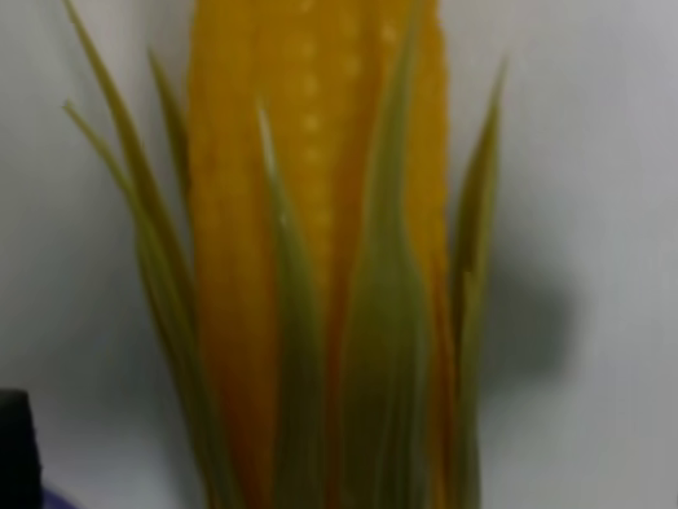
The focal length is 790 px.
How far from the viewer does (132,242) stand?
0.14 m

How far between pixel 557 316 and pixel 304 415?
63 mm

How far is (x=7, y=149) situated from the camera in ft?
0.44

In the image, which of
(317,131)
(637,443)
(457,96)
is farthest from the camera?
(637,443)

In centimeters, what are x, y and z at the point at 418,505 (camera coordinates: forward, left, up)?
(11.6, -1.2, -3.7)

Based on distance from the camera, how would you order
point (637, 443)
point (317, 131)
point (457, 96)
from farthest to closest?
point (637, 443)
point (457, 96)
point (317, 131)

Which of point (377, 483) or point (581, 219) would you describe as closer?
point (377, 483)

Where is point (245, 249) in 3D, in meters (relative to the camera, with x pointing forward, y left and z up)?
(0.101, 0.012, 0.001)

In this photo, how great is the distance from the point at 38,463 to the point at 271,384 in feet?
0.14

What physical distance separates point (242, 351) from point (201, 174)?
0.02 metres

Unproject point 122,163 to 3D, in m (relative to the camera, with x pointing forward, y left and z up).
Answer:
(0.136, 0.037, 0.015)

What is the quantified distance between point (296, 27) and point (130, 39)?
1.86 inches

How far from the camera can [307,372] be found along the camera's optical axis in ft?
0.34

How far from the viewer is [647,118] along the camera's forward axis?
0.438ft

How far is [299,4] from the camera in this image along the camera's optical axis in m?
0.09

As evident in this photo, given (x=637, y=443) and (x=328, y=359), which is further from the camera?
(x=637, y=443)

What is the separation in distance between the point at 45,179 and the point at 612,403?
11.4cm

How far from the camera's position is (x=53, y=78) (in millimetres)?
131

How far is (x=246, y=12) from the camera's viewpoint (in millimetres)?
92

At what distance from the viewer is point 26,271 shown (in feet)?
0.47

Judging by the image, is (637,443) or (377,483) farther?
(637,443)

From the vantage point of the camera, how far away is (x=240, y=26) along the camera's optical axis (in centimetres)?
9.2

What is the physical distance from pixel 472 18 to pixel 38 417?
0.362 feet
